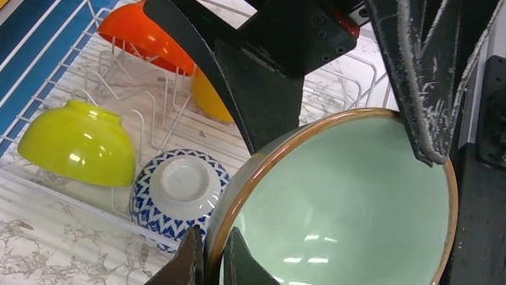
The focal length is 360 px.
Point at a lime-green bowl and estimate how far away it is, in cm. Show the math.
Pixel: (78, 141)
Edge pixels: (31, 124), (134, 159)
Span in pixels = sqrt((134 - 31)^2 + (159 - 124)^2) = 109 px
Physical span ≈ 9.5 cm
Depth = focal length * physical span / span in pixels = 360 * 9.5 / 109 = 31.4 cm
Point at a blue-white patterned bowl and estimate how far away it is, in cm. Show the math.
Pixel: (179, 186)
Edge pixels: (158, 232), (195, 151)
Span in pixels = sqrt((195 - 158)^2 + (232 - 151)^2) = 89 px
Physical span ≈ 9.1 cm
Depth = focal length * physical span / span in pixels = 360 * 9.1 / 89 = 36.8 cm
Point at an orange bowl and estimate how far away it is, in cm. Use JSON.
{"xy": [126, 28], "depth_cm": 35.5}
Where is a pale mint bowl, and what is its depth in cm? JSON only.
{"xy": [337, 209], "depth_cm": 17.0}
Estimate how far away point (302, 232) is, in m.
0.171
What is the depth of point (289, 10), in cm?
17.5
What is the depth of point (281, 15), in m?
0.178
